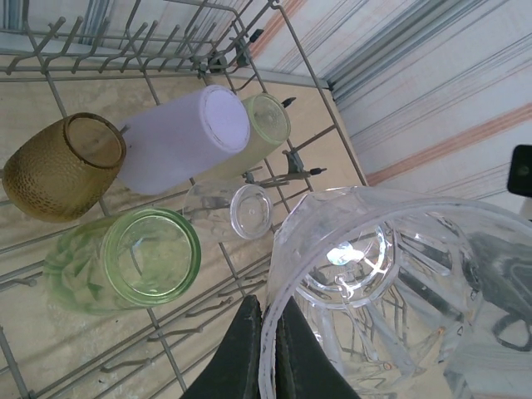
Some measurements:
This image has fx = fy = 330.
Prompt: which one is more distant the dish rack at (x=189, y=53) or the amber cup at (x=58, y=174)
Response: dish rack

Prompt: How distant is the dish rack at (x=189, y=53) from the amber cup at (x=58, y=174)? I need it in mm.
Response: 319

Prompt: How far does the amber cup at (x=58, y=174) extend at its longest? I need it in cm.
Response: 9.8

